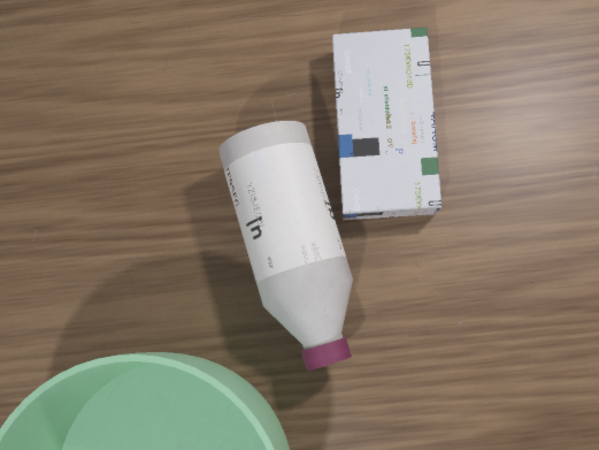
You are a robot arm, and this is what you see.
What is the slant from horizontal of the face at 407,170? 0 deg
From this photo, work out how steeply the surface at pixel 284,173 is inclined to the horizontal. 17 deg
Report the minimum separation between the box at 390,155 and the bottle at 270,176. 0.7 cm
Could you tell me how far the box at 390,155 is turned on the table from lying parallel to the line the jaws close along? 87 deg
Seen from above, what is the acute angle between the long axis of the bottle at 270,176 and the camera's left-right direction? 73 deg
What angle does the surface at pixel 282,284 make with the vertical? 66 deg
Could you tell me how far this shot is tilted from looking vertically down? 10 deg
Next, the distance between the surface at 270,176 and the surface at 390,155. 8.4 cm
